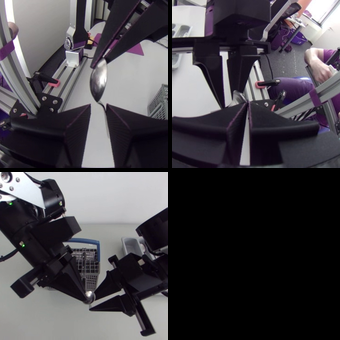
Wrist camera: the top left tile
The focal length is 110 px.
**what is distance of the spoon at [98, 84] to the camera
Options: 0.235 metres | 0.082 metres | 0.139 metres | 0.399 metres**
0.082 metres

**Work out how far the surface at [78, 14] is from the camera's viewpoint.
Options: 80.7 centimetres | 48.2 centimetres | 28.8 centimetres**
28.8 centimetres

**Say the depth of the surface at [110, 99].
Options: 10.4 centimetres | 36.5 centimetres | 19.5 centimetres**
36.5 centimetres

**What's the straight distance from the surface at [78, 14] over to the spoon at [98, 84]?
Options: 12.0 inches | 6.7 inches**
12.0 inches

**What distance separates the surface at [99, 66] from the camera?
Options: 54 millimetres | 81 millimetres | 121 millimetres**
81 millimetres

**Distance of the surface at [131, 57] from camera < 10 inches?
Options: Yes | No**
No

